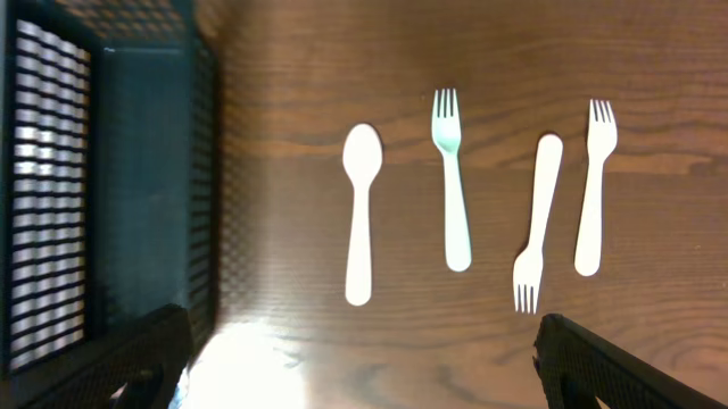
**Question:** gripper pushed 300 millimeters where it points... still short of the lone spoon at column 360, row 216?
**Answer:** no

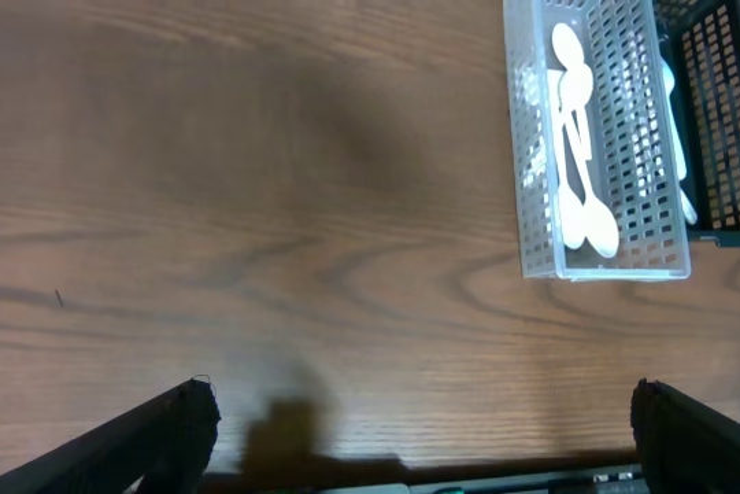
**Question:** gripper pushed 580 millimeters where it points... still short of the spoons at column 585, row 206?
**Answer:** no

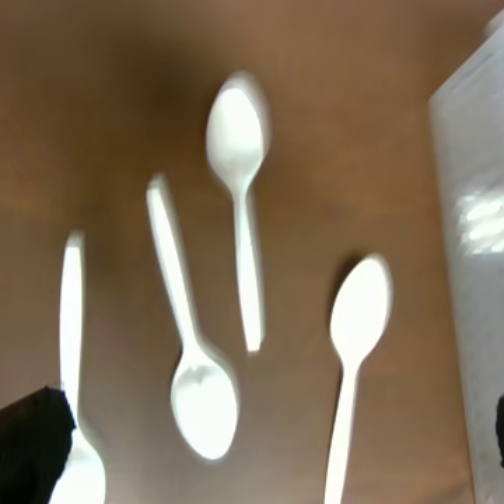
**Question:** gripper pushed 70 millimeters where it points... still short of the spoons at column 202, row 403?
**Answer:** yes

